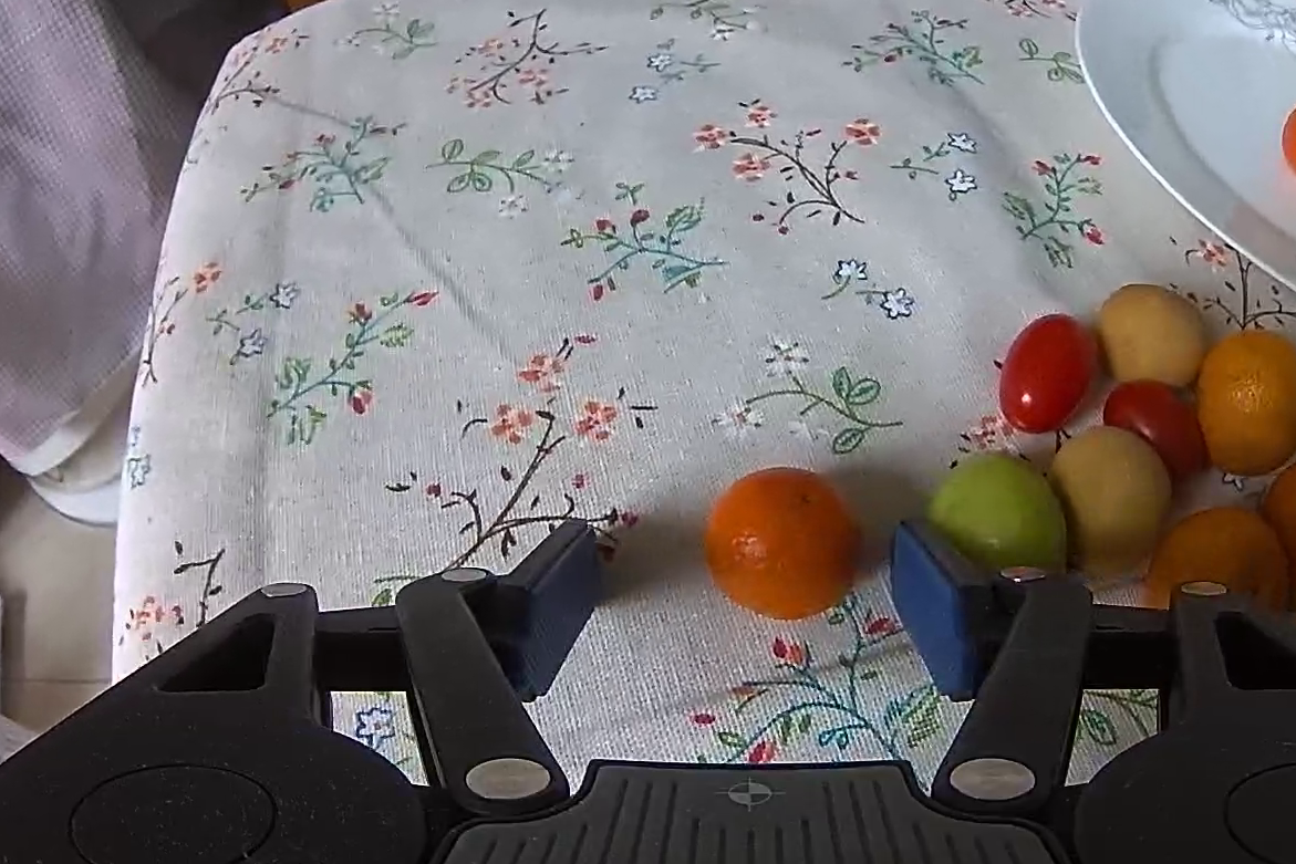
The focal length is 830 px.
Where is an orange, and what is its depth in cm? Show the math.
Position in the image: (784, 541)
Endpoints: (705, 543), (858, 543)
Size in the image = 858 - 705 = 153 px
Actual size: about 2.9 cm
Distance = focal length * actual size / size in the image = 830 * 2.9 / 153 = 15.7 cm
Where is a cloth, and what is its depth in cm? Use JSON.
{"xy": [605, 221], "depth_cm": 22.4}
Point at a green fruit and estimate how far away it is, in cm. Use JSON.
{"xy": [993, 506], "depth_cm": 14.9}
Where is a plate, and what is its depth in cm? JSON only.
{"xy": [1195, 62], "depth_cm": 27.1}
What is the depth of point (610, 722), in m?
0.145
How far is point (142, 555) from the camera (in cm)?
15.6
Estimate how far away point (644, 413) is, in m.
0.188
